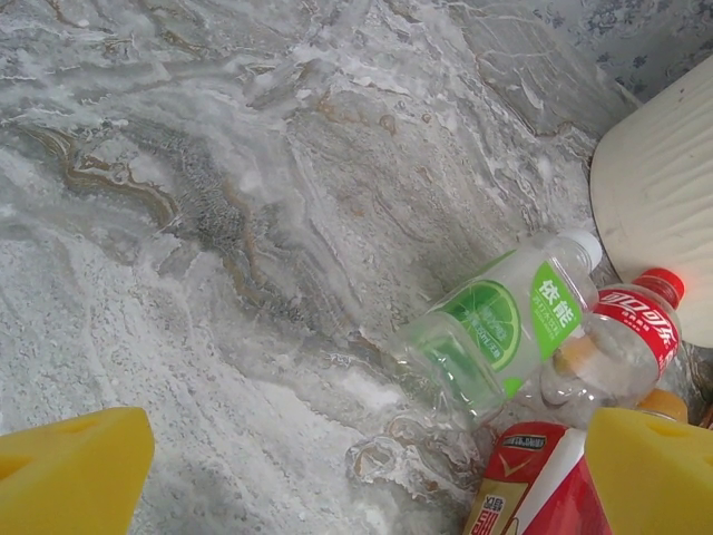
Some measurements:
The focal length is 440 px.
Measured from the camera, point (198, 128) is 10 inches away.
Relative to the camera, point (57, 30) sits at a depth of 9 inches.
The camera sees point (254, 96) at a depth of 10 inches.
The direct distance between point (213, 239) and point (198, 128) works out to 3 inches.
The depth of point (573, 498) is 8 inches.
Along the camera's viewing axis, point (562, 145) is 15 inches out.
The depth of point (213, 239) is 9 inches.
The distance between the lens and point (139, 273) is 8 inches.
